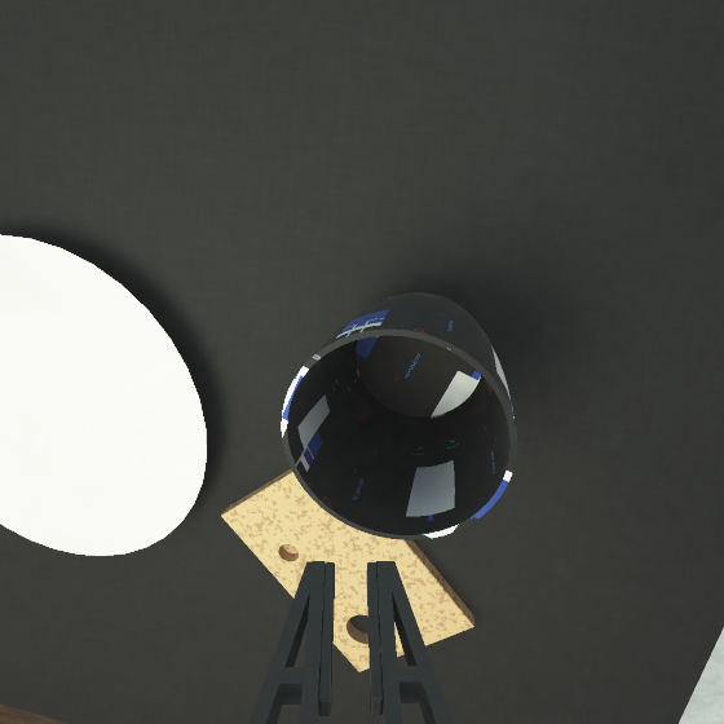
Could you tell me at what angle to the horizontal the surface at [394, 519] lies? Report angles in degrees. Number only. 89
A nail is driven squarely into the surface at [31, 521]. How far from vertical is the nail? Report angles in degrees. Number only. 15
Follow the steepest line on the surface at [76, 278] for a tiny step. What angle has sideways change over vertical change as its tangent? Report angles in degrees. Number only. 75
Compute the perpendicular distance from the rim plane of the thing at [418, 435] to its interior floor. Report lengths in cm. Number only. 8
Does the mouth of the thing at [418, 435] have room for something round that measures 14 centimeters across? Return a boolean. false
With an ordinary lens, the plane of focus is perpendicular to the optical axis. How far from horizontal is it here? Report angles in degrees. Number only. 24
